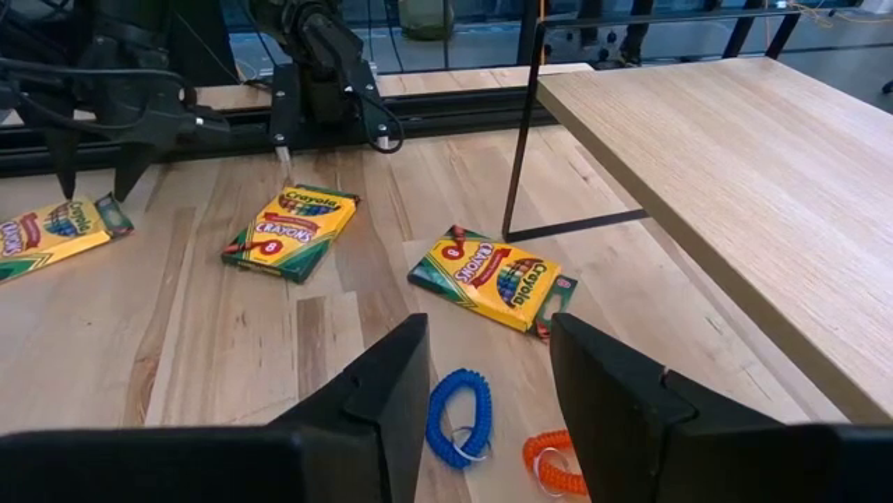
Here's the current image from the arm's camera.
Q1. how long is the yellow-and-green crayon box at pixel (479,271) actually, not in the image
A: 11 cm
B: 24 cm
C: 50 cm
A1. A

